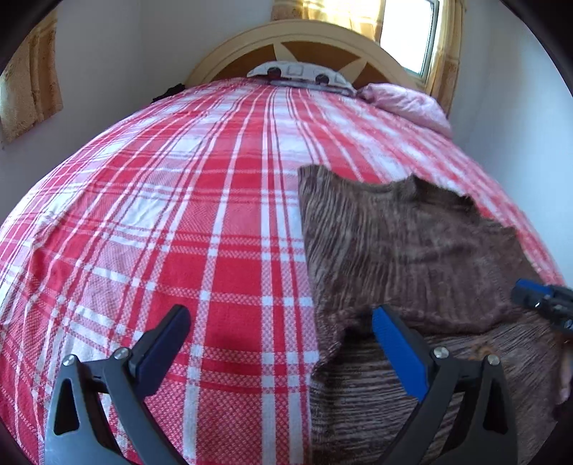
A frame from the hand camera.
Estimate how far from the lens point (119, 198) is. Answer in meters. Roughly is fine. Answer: around 0.20m
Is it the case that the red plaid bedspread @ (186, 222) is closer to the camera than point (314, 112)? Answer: yes
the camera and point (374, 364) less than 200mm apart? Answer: yes
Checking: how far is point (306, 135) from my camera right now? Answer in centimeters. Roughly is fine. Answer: around 35cm
